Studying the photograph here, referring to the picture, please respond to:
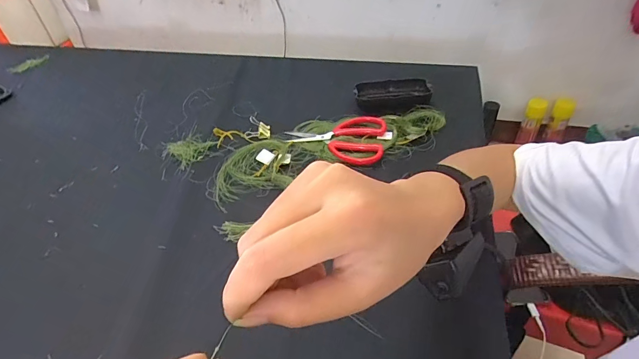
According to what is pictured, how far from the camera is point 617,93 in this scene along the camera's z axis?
47.07 inches

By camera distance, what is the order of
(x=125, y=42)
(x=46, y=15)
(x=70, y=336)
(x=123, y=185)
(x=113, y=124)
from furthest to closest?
(x=46, y=15)
(x=125, y=42)
(x=113, y=124)
(x=123, y=185)
(x=70, y=336)

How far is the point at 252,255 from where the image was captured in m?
0.139

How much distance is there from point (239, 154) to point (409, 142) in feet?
0.735

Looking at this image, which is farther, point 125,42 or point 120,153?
point 125,42

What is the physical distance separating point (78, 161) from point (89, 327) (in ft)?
0.882

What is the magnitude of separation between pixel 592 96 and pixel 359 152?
1.163m

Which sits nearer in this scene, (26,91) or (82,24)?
(26,91)

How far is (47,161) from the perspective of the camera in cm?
50.5

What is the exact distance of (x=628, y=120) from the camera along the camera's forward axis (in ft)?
3.797

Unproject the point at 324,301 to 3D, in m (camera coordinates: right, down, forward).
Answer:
(0.002, 0.053, 0.159)

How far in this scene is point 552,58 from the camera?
3.866 feet

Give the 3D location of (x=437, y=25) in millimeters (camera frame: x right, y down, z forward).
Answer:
(365, -478, 1126)

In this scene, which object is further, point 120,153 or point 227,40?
point 227,40

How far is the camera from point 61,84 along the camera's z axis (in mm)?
670

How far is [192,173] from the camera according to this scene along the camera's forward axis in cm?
46.1

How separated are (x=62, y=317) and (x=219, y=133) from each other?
11.20 inches

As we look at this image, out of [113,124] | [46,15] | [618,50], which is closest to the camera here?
[113,124]

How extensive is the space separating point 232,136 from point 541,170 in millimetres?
379

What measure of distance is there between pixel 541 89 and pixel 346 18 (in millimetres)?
719

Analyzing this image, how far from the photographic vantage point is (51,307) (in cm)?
33.4

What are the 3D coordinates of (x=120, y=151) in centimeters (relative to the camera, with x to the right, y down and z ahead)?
(-28.0, -4.0, 51.0)

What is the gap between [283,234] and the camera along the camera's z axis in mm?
141
